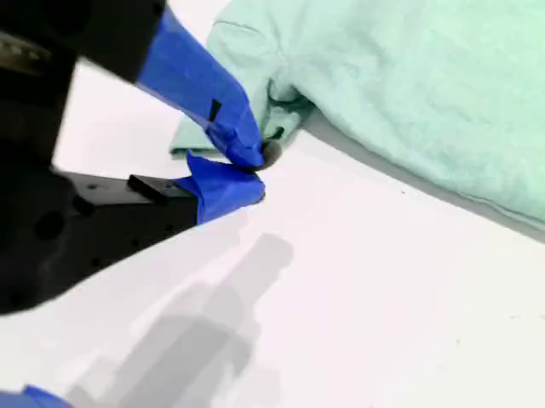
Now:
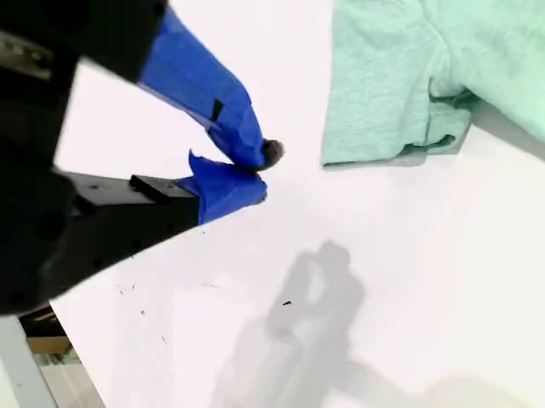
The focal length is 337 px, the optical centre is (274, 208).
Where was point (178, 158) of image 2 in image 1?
[85, 84]
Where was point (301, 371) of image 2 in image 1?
[134, 273]
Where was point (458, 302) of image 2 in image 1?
[276, 212]
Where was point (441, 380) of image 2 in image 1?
[247, 273]
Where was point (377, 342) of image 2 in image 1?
[206, 244]
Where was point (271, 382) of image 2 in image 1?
[102, 284]
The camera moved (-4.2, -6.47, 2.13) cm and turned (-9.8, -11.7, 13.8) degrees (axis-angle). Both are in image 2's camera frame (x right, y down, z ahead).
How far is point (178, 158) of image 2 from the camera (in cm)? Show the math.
Match in image 1: (85, 84)
Lens distortion: small
Corrected for the turn = (85, 84) rotated by (9.8, 11.7, -13.8) degrees = (129, 71)
Shift in y = 71 - 158 = -87 px
Pixels from centre = 71 - 208 = -137 px
Depth = (focal length · move down - pixels from centre · move ahead) / shift = (337 · (-6.47) - (-137) · 2.13) / (-87) = (-2180.39 - (-291.81)) / (-87) = -1888.58 / (-87) = 21.7 cm
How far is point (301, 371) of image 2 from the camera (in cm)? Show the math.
Match in image 1: (134, 273)
Lens distortion: small
Corrected for the turn = (134, 273) rotated by (9.8, 11.7, -13.8) degrees = (222, 234)
Shift in y = 234 - 371 = -137 px
Pixels from centre = 234 - 208 = 26 px
Depth = (focal length · move down - pixels from centre · move ahead) / shift = (337 · (-6.47) - 26 · 2.13) / (-137) = (-2180.39 - 55.38) / (-137) = -2235.77 / (-137) = 16.3 cm
